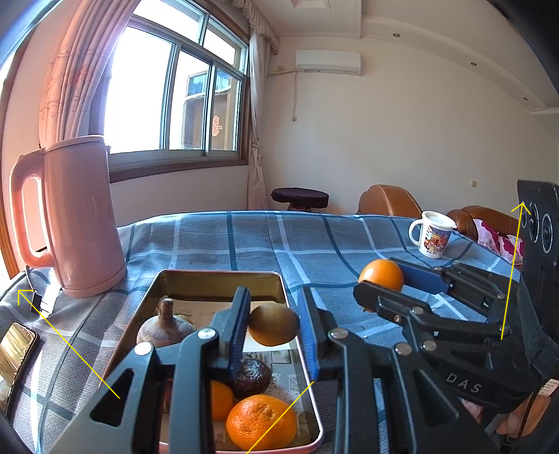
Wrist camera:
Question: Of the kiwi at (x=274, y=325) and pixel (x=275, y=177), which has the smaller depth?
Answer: Should be the kiwi at (x=274, y=325).

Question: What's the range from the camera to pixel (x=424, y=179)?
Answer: Around 2.025 m.

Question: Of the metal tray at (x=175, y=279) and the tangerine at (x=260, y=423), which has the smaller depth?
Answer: The tangerine, by the look of it.

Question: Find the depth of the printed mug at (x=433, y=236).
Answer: It's 0.407 m away.

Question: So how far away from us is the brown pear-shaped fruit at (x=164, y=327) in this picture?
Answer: The camera is 0.116 m from the brown pear-shaped fruit at (x=164, y=327).

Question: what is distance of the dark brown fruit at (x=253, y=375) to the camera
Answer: Roughly 0.140 m.

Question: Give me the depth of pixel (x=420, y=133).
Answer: It's 1.854 m away.

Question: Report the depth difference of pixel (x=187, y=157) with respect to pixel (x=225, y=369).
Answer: About 1.395 m.

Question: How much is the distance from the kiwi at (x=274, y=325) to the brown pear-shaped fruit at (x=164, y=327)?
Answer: Around 0.072 m, point to point.

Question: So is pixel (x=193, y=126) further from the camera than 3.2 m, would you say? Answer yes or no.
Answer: No.

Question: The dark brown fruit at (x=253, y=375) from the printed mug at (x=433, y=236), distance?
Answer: Roughly 0.492 m in a straight line.

